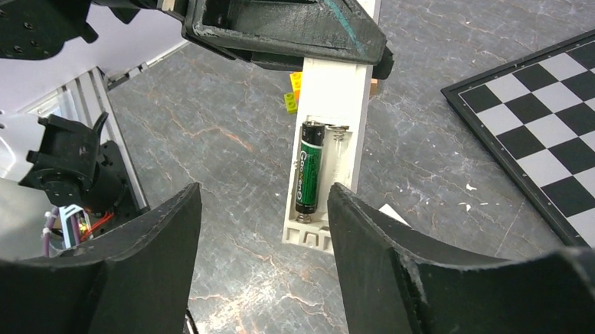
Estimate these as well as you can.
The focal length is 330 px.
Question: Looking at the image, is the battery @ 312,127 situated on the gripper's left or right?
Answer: right

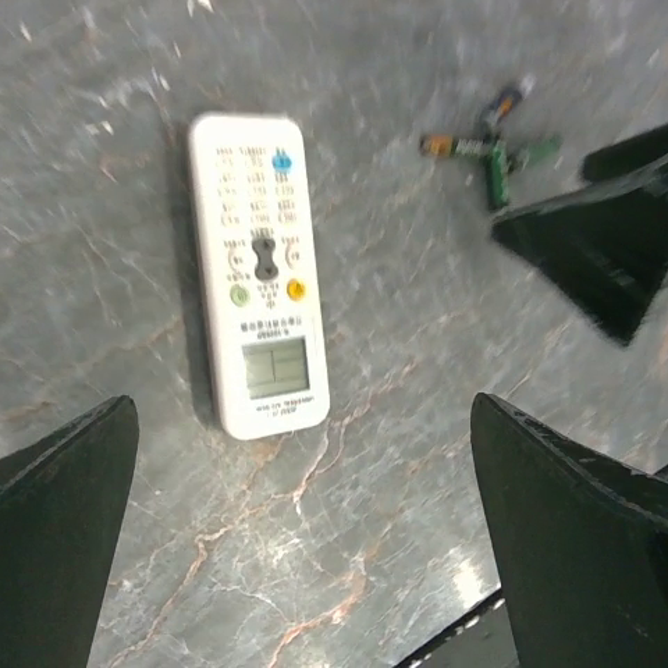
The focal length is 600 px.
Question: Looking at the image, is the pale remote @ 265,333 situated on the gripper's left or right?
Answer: left

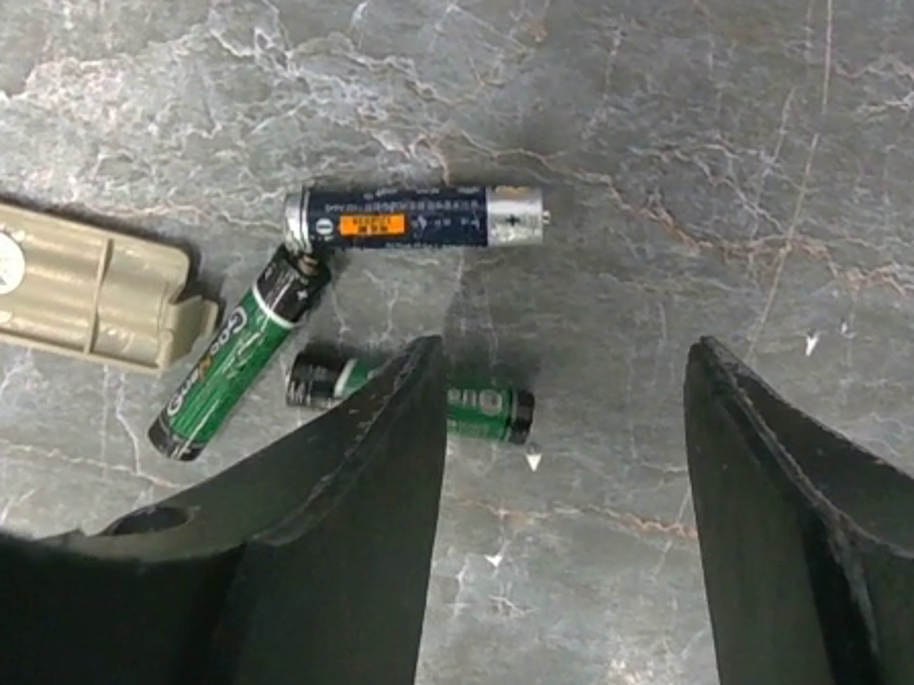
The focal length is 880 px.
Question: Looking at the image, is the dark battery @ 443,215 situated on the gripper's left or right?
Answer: left

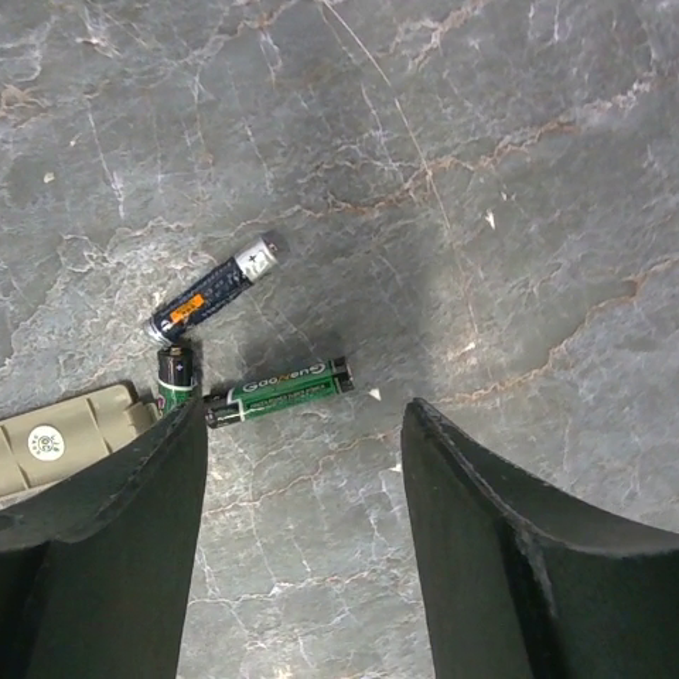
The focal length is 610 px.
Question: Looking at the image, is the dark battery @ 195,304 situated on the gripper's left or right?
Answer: left

